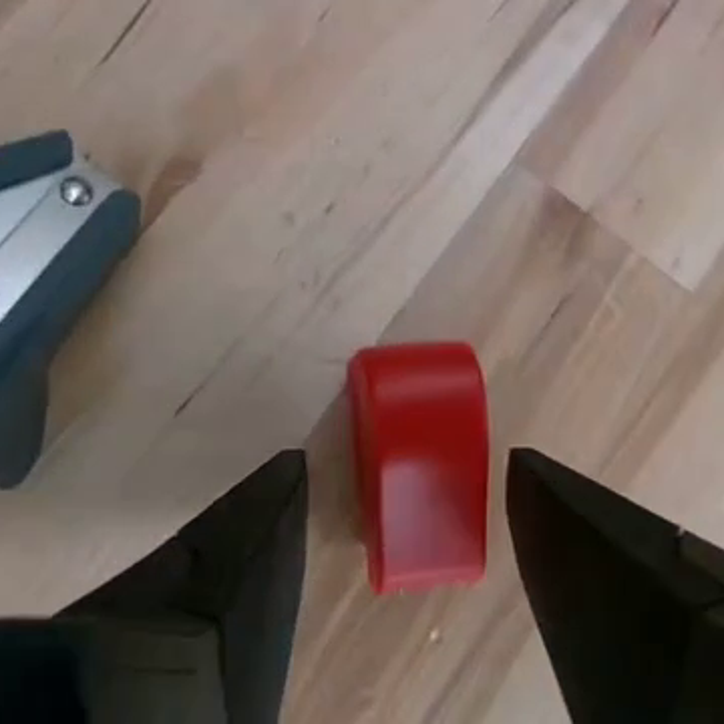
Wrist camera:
> Sweeping your eyes across from the right edge, would the dark grey stapler remover be seen before or after the midpoint?
after
> To drag the dark grey stapler remover toward the centre of the photo, which way should it be pulled, left or right?
right
